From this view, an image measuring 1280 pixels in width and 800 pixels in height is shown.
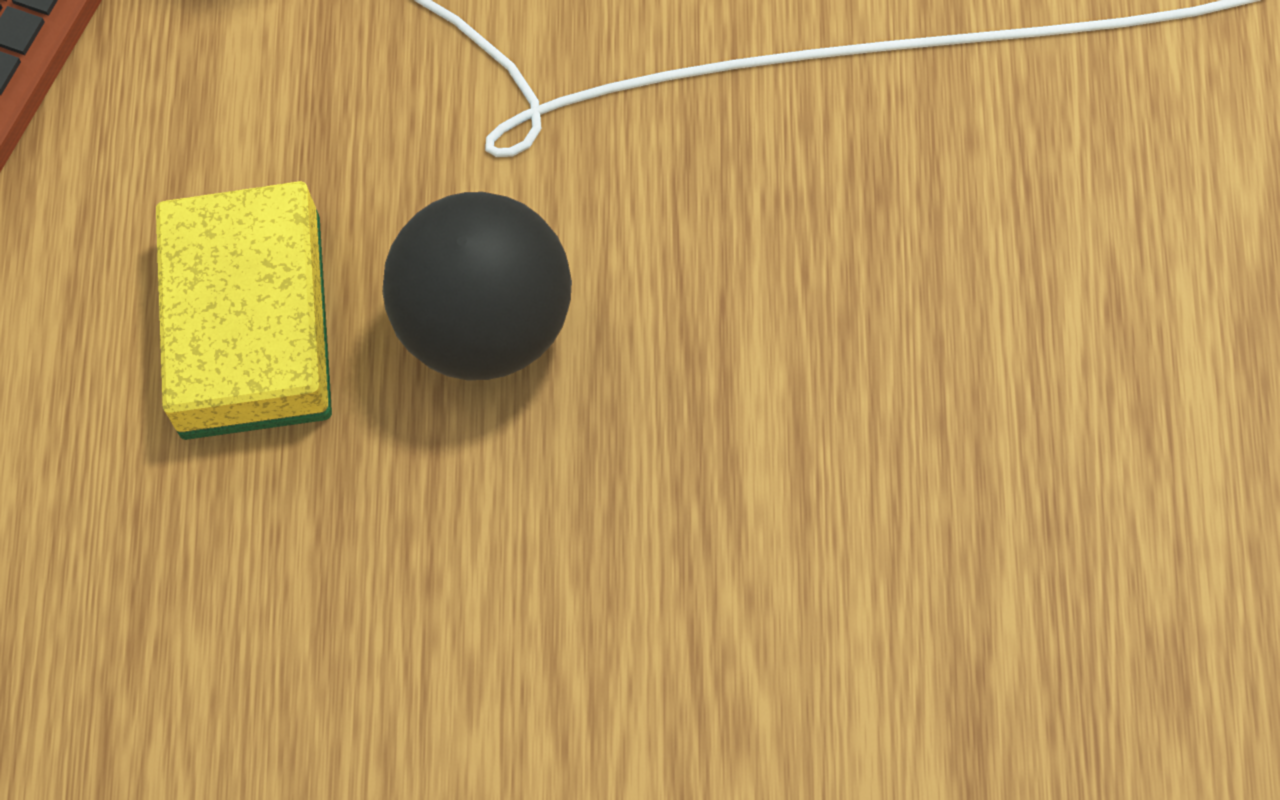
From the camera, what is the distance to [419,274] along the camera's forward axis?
1.026m

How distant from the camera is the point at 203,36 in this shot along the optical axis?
115.2 centimetres

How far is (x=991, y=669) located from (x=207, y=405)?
0.290m

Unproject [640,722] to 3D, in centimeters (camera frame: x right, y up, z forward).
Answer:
(0.0, -10.9, 101.3)

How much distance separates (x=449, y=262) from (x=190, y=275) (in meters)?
0.111

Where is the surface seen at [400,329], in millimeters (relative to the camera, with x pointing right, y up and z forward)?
(-83, 25, 1040)

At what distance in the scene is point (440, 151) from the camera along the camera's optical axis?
111.8 cm

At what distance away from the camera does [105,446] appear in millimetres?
1080

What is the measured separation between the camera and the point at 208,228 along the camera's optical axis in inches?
42.69

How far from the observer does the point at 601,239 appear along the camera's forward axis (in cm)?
109.5

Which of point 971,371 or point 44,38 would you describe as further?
point 44,38

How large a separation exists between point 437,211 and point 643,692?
0.593 ft

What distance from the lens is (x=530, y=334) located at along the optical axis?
1033 millimetres

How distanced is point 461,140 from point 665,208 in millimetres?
84

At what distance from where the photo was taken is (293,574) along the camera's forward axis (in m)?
1.051

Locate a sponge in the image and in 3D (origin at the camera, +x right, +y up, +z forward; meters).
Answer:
(242,311), at (-0.142, 0.032, 1.068)

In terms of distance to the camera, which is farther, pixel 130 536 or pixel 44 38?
pixel 44 38
